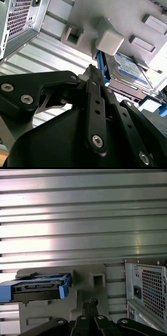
<question>Which one is more distant from the lens: the point at (x=120, y=299) or the disk @ (x=35, y=288)?
[a] the point at (x=120, y=299) [b] the disk @ (x=35, y=288)</question>
<answer>a</answer>
<question>Report the depth value at the point at (x=37, y=284).
[a] 0.189 metres [b] 0.118 metres</question>
<answer>a</answer>
<question>how about the point at (x=40, y=330), is it farther than 0.06 metres from the camera
[a] No [b] Yes</question>
<answer>b</answer>
<question>how far between the point at (x=152, y=191) and the disk @ (x=35, y=288)
[a] 1.911 metres [b] 1.097 metres [c] 0.361 metres [d] 0.629 metres</question>
<answer>c</answer>
<question>How far apart are the point at (x=79, y=178) and the point at (x=37, y=284) in real space, point to point?
[a] 0.288 metres [b] 0.405 metres [c] 0.569 metres</question>
<answer>a</answer>
